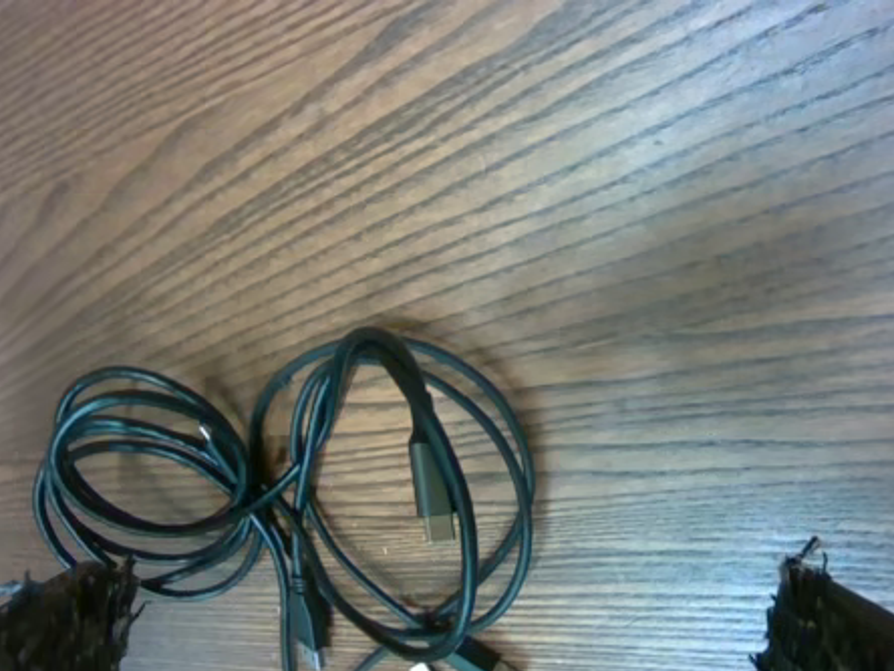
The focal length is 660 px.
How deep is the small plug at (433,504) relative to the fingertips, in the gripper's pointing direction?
Looks like 123 mm.
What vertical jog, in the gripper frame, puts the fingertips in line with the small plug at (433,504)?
You'd move 76 mm down.
